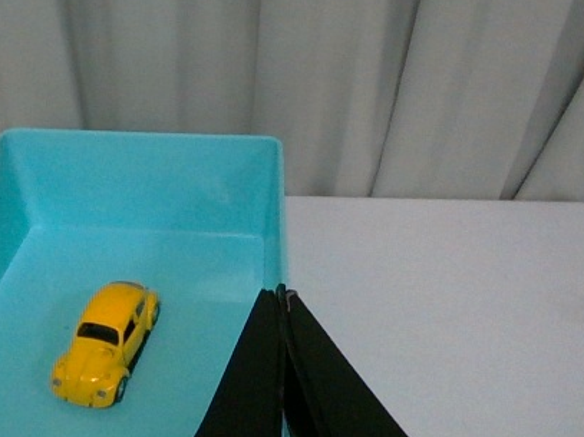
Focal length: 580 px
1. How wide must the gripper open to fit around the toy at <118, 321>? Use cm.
Approx. 4.4 cm.
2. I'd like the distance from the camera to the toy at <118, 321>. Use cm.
Approx. 38.6 cm.
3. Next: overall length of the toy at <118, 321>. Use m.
Approx. 0.090 m.
